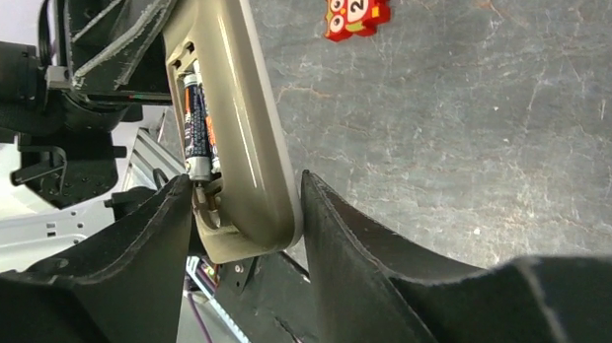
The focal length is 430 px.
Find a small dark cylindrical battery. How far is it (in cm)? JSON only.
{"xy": [197, 161], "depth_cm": 15.3}
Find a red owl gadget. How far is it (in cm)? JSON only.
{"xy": [357, 8], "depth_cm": 42.6}
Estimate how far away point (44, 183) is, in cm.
33.2
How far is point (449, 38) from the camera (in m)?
0.367
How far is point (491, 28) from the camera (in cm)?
34.1
